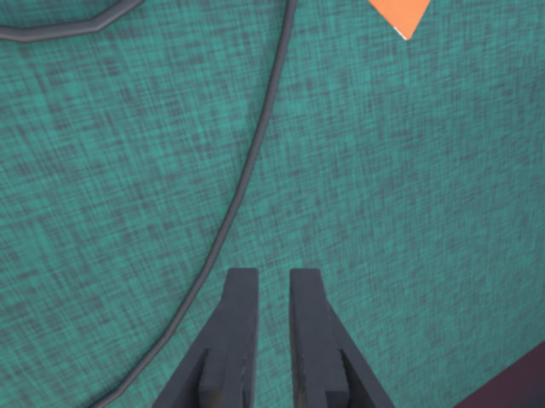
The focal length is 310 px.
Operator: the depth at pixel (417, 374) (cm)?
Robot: Close to 33.4 cm.
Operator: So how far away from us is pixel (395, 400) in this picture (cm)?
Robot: Depth: 33.1 cm.
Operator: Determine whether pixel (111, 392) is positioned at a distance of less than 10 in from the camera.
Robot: Yes.
